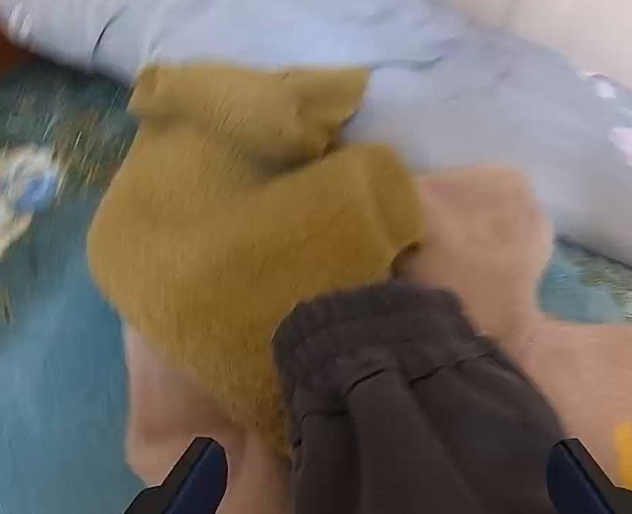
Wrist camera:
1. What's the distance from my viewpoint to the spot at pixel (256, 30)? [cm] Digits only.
48.6
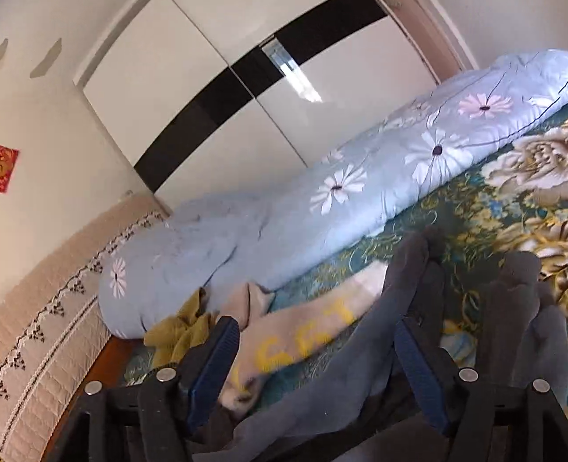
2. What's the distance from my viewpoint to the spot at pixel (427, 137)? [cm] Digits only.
53.6
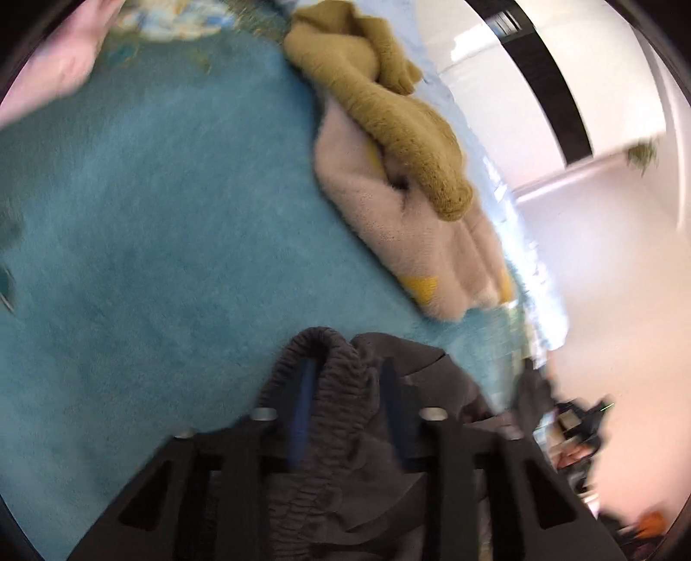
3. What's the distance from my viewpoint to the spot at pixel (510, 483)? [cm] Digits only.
4.5
